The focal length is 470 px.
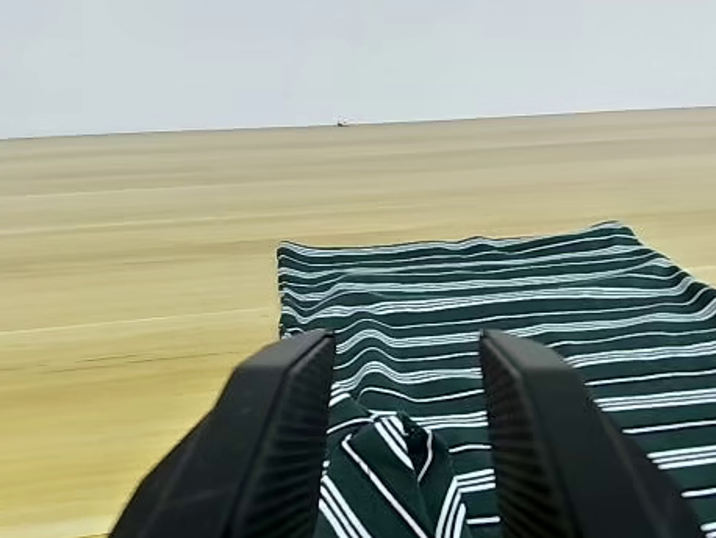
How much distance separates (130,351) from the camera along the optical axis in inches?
11.01

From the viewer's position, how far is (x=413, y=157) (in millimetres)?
608

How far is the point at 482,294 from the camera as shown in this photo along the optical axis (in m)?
0.315

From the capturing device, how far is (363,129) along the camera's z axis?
2.402 ft

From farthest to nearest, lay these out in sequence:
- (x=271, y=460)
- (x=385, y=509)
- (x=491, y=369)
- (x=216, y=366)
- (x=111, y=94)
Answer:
(x=111, y=94)
(x=216, y=366)
(x=385, y=509)
(x=491, y=369)
(x=271, y=460)

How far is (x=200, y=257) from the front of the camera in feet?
1.253

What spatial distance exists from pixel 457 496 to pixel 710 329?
0.676 feet

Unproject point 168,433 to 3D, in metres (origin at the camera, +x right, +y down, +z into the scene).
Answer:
(-0.088, 0.077, 0.223)

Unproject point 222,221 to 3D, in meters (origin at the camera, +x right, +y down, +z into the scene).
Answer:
(-0.123, -0.043, 0.446)

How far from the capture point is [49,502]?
0.193 meters

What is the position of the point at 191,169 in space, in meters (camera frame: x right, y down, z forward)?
(-0.197, -0.117, 0.586)

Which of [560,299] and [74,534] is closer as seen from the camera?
[74,534]

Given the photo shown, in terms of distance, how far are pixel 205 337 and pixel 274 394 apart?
0.236 m

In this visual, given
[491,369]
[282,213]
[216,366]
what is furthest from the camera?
[282,213]

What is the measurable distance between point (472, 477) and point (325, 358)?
131 mm

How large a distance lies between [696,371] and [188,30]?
29.54 inches

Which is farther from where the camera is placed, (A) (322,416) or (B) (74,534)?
(B) (74,534)

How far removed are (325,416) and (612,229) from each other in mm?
383

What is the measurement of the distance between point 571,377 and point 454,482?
0.128 m

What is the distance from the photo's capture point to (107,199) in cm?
50.3

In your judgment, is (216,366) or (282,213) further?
(282,213)

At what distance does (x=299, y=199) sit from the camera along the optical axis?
494 mm

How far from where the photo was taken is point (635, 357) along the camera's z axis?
250mm
